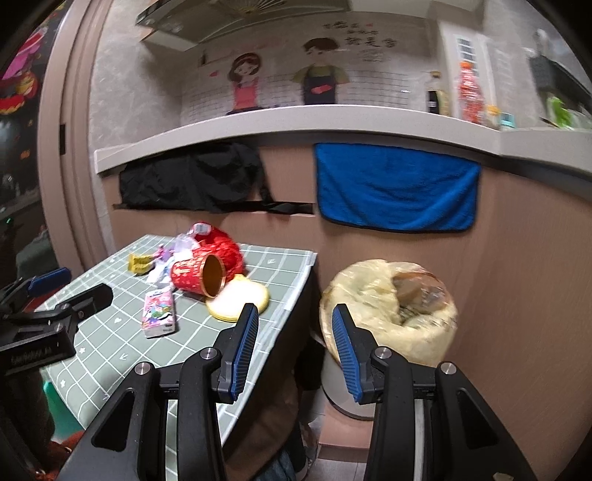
**Please compare the spot at pixel (212, 221) and the spot at pixel (201, 365) and say which is nearer to the camera.**
The spot at pixel (201, 365).

**Which of the spot at pixel (264, 84) and the spot at pixel (136, 198) is the camera farther from?**
Probably the spot at pixel (264, 84).

**How long would a straight line from the spot at pixel (136, 198) to the spot at pixel (212, 221) be?**
It comes to 36 cm.

**Depth of the spot at pixel (411, 153) from the viewer?**
38 cm, roughly.

